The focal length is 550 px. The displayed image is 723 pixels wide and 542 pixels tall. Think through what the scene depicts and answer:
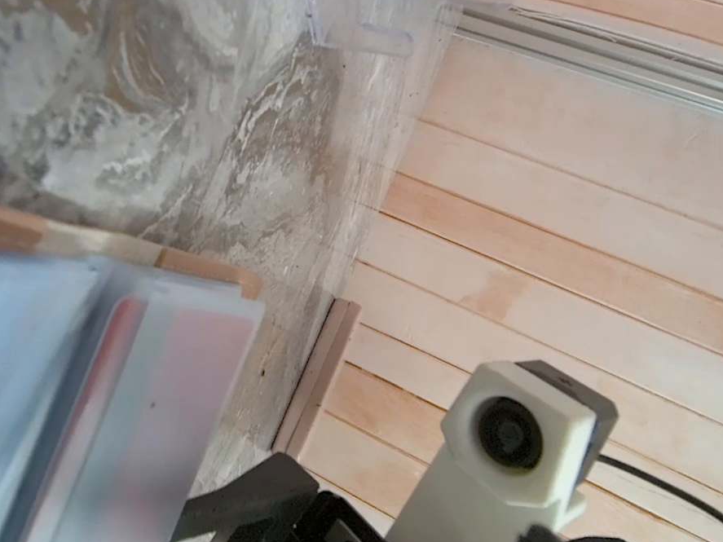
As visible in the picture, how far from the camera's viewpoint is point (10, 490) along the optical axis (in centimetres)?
8.7

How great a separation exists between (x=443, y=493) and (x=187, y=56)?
163 millimetres

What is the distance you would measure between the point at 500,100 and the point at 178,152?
69.4cm

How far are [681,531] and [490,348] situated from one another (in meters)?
0.266

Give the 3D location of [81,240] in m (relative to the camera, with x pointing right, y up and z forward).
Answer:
(-0.051, 0.005, 0.091)

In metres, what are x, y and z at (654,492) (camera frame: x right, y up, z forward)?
(0.318, -0.233, 0.721)

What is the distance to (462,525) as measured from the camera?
20.0 centimetres

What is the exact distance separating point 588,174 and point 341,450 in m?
0.445

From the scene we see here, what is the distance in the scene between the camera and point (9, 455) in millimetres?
82

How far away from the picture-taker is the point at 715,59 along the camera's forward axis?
718mm

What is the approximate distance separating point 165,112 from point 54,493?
0.071 m

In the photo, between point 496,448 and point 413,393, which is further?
point 413,393

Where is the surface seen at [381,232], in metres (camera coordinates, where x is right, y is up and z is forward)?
(0.017, 0.047, 0.739)

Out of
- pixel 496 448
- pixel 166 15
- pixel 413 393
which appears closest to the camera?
pixel 166 15

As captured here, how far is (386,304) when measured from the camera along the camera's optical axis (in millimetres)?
734

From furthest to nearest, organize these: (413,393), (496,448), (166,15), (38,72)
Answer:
(413,393) > (496,448) > (166,15) > (38,72)

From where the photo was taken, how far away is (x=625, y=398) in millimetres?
729

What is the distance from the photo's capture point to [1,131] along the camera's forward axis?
0.064m

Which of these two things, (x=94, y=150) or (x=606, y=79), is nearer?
(x=94, y=150)

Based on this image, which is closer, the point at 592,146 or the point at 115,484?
the point at 115,484

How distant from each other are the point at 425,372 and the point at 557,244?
0.714 feet

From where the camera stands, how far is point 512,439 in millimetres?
184

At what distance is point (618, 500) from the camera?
28.32 inches
